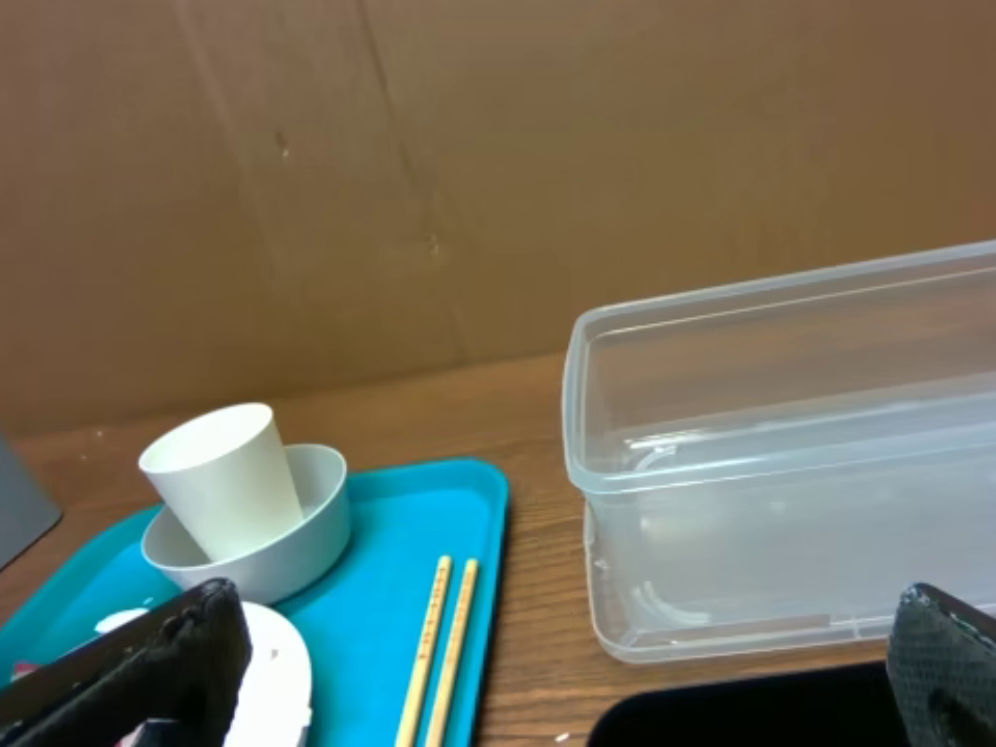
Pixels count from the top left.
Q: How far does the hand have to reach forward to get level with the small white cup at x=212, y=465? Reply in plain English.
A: Still 9.5 inches.
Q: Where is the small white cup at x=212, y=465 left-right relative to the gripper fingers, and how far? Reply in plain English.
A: 7.7 inches to the left or so.
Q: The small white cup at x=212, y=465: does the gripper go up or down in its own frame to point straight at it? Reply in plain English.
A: Move the gripper down.
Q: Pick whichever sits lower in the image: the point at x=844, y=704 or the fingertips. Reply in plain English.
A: In the image, the point at x=844, y=704 appears lower than the fingertips.
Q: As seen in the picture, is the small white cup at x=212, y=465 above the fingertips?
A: Yes.
